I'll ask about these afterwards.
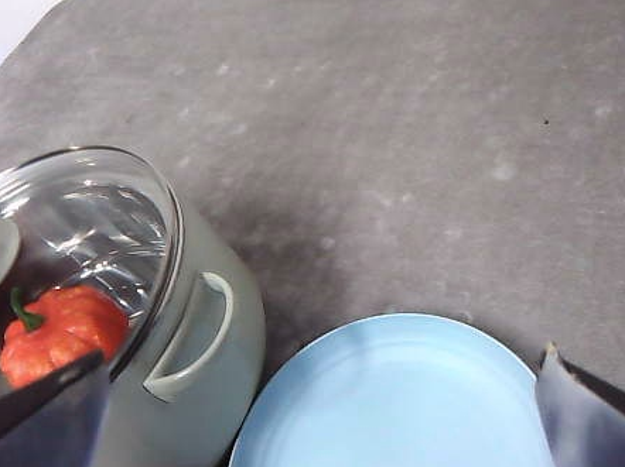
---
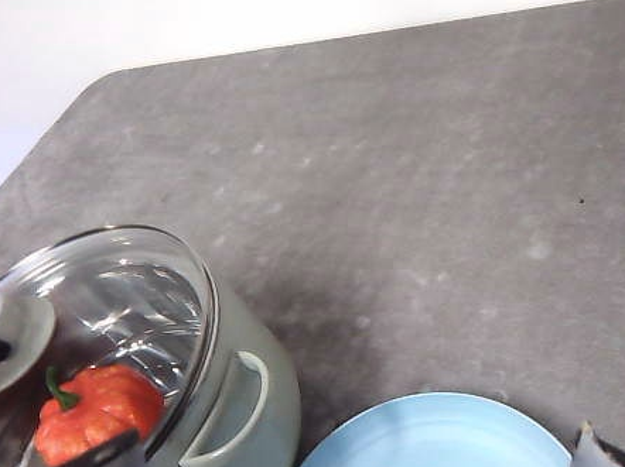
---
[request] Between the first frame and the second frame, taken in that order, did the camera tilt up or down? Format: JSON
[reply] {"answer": "up"}
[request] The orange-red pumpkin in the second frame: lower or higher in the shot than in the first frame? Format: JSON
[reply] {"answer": "lower"}
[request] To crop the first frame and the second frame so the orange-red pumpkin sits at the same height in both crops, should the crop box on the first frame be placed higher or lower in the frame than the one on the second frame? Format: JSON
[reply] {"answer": "higher"}
